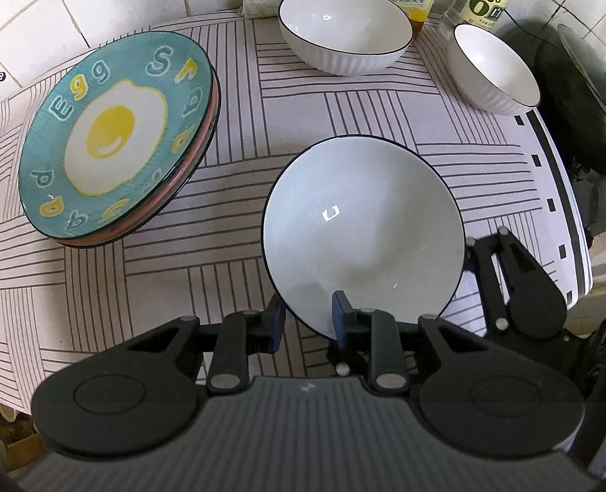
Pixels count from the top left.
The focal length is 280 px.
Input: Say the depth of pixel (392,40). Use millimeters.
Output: ~205 mm
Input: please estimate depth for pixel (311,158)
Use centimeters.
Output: ~16.0 cm
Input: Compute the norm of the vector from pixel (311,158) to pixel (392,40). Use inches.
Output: ~6.4 in
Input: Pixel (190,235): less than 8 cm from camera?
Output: no
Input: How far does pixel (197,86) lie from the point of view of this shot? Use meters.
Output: ~0.176 m
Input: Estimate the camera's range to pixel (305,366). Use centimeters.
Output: ~18.2 cm
